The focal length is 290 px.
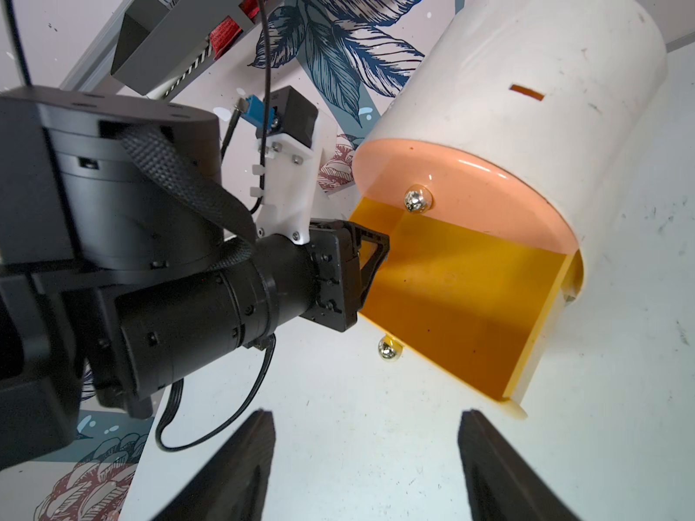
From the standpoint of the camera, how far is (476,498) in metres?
0.085

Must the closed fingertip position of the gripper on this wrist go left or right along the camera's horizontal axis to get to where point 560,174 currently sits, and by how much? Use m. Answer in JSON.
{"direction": "right", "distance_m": 0.128}

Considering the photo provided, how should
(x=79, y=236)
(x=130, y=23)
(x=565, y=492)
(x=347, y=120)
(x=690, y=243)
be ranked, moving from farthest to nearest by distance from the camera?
(x=347, y=120) > (x=130, y=23) > (x=690, y=243) > (x=565, y=492) > (x=79, y=236)

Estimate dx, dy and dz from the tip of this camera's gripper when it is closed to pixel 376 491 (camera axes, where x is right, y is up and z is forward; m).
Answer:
(0.030, -0.210, 0.258)

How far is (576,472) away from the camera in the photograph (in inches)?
10.35

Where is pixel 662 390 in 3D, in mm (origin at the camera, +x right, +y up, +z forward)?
(289, -112, 253)

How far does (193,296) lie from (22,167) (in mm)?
73

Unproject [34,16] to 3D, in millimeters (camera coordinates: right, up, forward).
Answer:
(-505, 368, 499)

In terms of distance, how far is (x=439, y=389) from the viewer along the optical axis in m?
0.363

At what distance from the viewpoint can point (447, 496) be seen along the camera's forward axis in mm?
312

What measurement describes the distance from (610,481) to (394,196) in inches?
12.10

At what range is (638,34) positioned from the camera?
0.190m

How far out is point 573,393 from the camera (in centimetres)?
28.8

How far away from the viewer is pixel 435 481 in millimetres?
323

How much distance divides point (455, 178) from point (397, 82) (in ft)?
1.358

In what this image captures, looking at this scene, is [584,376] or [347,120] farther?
[347,120]

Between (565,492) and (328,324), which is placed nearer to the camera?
(328,324)

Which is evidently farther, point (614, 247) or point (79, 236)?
point (614, 247)

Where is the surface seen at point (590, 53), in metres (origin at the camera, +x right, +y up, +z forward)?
(0.163, 0.130, 0.185)

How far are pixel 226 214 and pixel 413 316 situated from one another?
235 millimetres

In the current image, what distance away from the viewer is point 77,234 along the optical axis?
11.6 cm

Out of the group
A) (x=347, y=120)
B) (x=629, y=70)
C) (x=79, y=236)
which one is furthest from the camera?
(x=347, y=120)

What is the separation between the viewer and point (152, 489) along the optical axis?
1.886 feet

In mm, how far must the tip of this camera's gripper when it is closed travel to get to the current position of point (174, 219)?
103

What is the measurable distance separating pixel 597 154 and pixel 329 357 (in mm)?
413

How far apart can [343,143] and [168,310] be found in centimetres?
57.1

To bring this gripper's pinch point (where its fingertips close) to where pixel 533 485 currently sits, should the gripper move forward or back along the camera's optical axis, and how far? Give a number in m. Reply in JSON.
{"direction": "back", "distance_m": 0.030}
